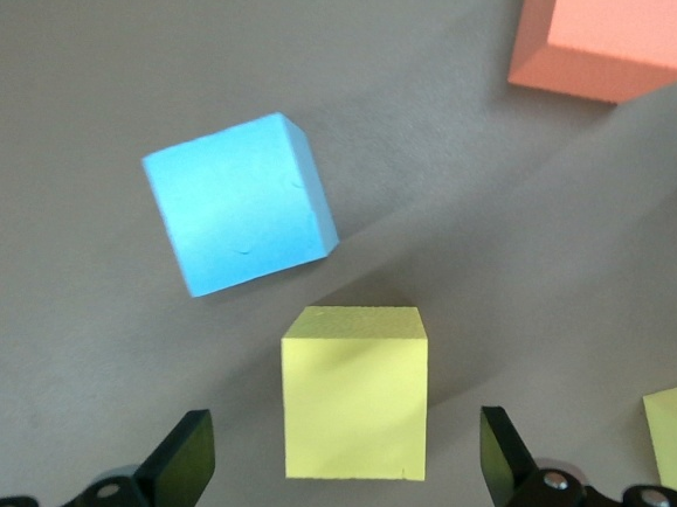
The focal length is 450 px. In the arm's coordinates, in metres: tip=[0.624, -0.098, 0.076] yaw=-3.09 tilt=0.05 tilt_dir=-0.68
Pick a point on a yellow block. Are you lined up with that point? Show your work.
Yellow block: at (353, 391)
Where the gripper would land: (352, 389)
Gap right in the picture ≈ 0.000 m
Gap up in the picture ≈ -0.001 m
Picture right, in the arm's axes = (cos(yaw), sin(yaw)) = (cos(-3.09), sin(-3.09)) = (-0.999, -0.052)
Picture up, in the arm's axes = (-sin(yaw), cos(yaw)) = (0.052, -0.999)
Move = gap right · picture right + gap up · picture up = 0.000 · (-0.999, -0.052) + (-0.001) · (0.052, -0.999) = (0.000, 0.001) m
Goal = tip + move = (0.624, -0.098) + (0.000, 0.001) = (0.624, -0.097) m
Length of the move = √(0.000² + 0.001²) = 0.001 m
Lined up (within 0.02 m)? 0.001 < 0.02, so yes
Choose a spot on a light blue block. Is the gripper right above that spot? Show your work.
Light blue block: at (240, 203)
Where the gripper would land: (352, 389)
Gap right in the picture ≈ -0.044 m
Gap up in the picture ≈ 0.077 m
Picture right, in the arm's axes = (cos(yaw), sin(yaw)) = (cos(-3.09), sin(-3.09)) = (-0.999, -0.052)
Picture up, in the arm's axes = (-sin(yaw), cos(yaw)) = (0.052, -0.999)
Move = gap right · picture right + gap up · picture up = -0.044 · (-0.999, -0.052) + 0.077 · (0.052, -0.999) = (0.048, -0.075) m
Goal = tip + move = (0.624, -0.098) + (0.048, -0.075) = (0.672, -0.173) m
Length of the move = √(0.048² + (-0.075)²) = 0.089 m
Lined up (within 0.02 m)? 0.089 ≥ 0.02, so no
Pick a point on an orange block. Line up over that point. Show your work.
Orange block: at (620, 29)
Where the gripper would land: (352, 389)
Gap right in the picture ≈ 0.103 m
Gap up in the picture ≈ 0.141 m
Picture right, in the arm's axes = (cos(yaw), sin(yaw)) = (cos(-3.09), sin(-3.09)) = (-0.999, -0.052)
Picture up, in the arm's axes = (-sin(yaw), cos(yaw)) = (0.052, -0.999)
Move = gap right · picture right + gap up · picture up = 0.103 · (-0.999, -0.052) + 0.141 · (0.052, -0.999) = (-0.096, -0.146) m
Goal = tip + move = (0.624, -0.098) + (-0.096, -0.146) = (0.528, -0.244) m
Length of the move = √((-0.096)² + (-0.146)²) = 0.175 m
Lined up already (within 0.02 m)? 0.175 ≥ 0.02, so no
